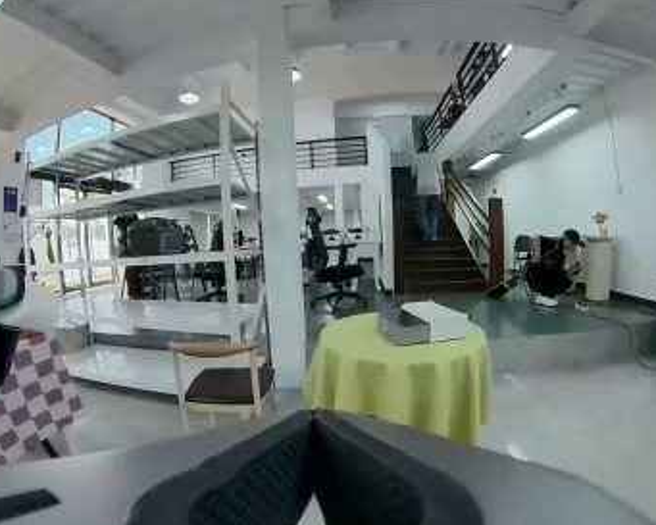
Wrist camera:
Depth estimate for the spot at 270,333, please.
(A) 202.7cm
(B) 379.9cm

(A)

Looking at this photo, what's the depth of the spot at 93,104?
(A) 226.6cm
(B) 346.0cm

(A)

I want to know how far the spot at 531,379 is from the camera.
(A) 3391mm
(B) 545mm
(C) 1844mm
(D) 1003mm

(C)

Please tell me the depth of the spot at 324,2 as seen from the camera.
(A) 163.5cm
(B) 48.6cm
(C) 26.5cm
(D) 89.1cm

(A)

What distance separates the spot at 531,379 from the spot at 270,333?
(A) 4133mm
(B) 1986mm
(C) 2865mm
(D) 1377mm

(B)

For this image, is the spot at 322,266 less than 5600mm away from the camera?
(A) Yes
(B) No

(A)

